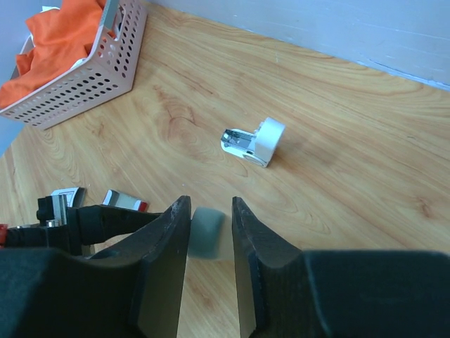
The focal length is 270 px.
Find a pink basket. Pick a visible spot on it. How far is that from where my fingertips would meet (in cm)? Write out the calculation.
Where the fingertips would meet: pixel (211, 203), depth ≈ 14.9 cm
Pink basket: pixel (103, 77), depth ≈ 41.2 cm
Forward = object depth - fingertip depth = 41.2 - 14.9 = 26.3 cm
Right of the fingertips ≈ -17.5 cm
Down from the fingertips ≈ -15.6 cm
Distance = √(forward² + right² + down²) = √(26.3² + (-17.5)² + (-15.6)²) = 35.2 cm
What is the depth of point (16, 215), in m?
0.489
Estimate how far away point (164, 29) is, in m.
0.471
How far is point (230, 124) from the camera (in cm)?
31.2
